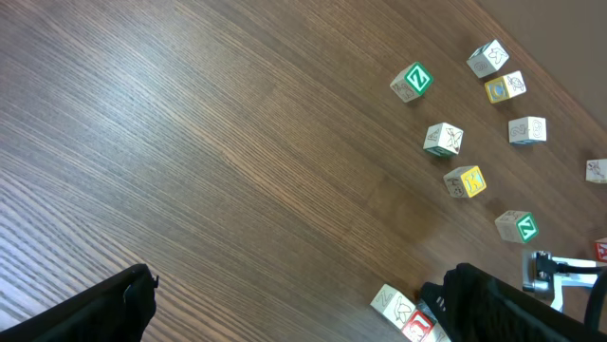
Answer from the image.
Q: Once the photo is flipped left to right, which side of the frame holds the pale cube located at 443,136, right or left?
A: left
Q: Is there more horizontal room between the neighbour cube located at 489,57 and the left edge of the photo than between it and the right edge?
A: yes
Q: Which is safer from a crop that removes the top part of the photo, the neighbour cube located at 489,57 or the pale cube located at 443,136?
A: the pale cube
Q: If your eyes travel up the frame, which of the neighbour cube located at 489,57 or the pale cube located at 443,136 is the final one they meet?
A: the neighbour cube
